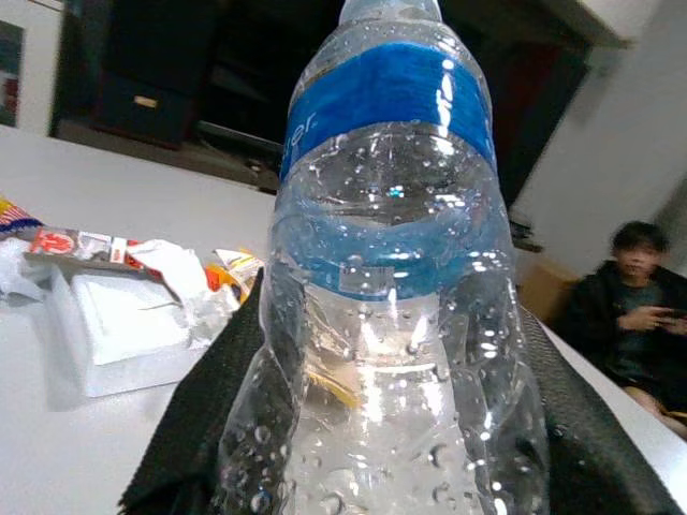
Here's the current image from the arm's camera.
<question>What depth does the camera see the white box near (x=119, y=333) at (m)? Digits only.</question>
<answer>0.308</answer>
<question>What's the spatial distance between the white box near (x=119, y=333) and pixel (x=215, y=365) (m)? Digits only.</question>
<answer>0.279</answer>
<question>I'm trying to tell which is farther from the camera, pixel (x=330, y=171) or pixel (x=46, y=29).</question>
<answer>pixel (x=46, y=29)</answer>
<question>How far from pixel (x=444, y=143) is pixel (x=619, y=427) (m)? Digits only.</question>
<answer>0.053</answer>
